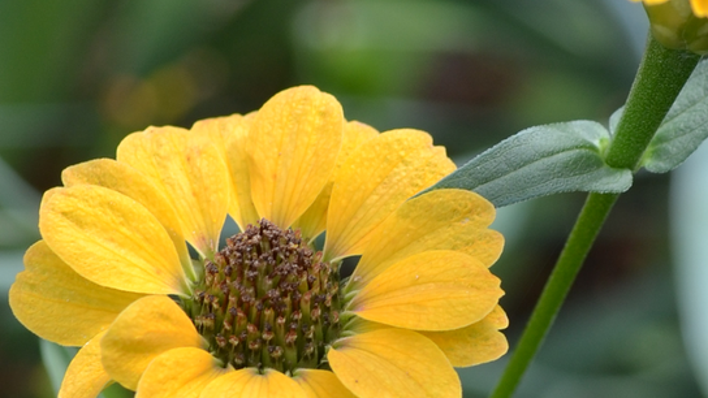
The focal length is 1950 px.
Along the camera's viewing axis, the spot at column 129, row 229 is 7 inches out.
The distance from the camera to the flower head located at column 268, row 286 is 7 inches.
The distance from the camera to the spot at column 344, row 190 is 7 inches.
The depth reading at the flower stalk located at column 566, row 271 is 7 inches.
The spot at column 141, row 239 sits 7 inches from the camera.
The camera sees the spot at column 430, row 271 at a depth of 7 inches.
